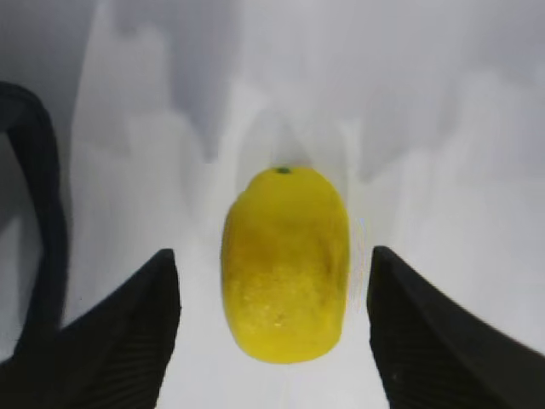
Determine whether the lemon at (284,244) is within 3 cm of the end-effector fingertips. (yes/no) Yes.
